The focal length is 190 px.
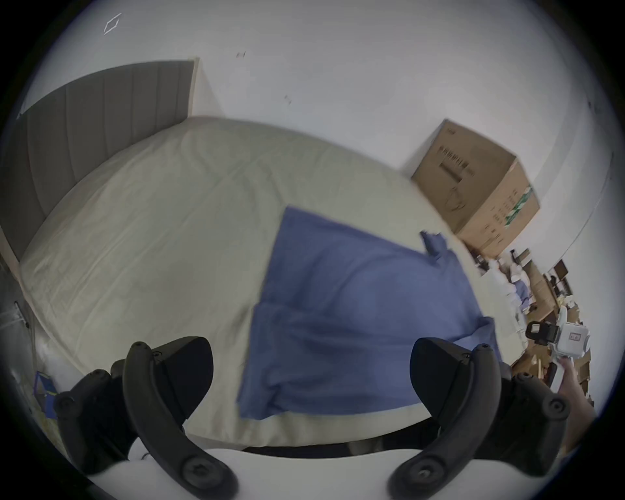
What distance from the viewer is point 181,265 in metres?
0.234

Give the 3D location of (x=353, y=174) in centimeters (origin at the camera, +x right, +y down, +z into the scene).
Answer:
(15.7, -29.3, 66.5)

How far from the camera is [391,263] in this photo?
380 mm

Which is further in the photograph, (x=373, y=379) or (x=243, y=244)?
(x=243, y=244)

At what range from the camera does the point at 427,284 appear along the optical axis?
0.379 m

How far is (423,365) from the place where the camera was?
6.7cm

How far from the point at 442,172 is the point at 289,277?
1068 mm

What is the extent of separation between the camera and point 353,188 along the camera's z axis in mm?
575

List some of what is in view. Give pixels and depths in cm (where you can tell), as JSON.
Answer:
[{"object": "grey headboard", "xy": [101, 117]}, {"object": "shirt", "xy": [355, 305], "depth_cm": 28.7}]

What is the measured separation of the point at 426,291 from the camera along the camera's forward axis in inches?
14.38

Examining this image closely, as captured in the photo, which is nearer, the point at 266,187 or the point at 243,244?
the point at 243,244

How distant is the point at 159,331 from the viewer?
0.165 metres

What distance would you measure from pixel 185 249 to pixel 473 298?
2.449ft

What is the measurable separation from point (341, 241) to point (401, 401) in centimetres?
31.0

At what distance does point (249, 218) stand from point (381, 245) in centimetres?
29.5

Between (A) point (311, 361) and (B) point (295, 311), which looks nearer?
(A) point (311, 361)

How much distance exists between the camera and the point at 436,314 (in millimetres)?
330

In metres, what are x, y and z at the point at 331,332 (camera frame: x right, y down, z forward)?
(0.027, 0.116, 0.244)
